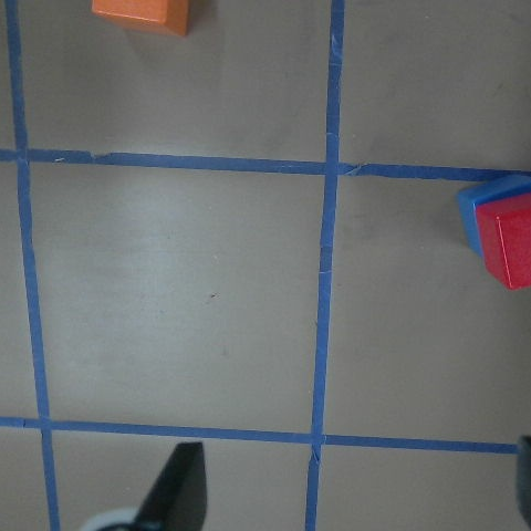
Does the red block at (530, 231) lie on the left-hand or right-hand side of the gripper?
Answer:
right
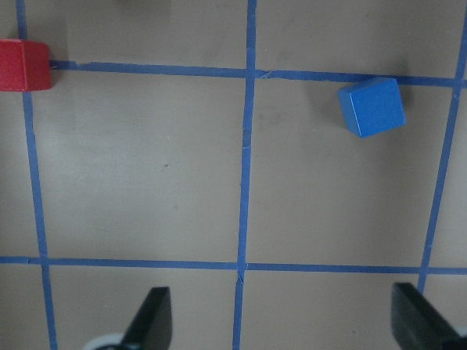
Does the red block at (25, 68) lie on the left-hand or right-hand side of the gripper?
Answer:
left
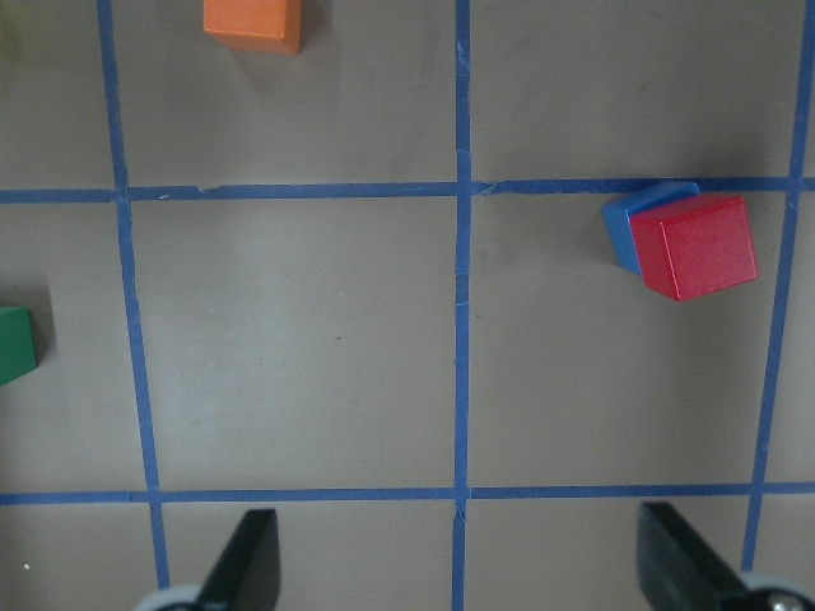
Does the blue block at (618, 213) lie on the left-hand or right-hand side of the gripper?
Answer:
right
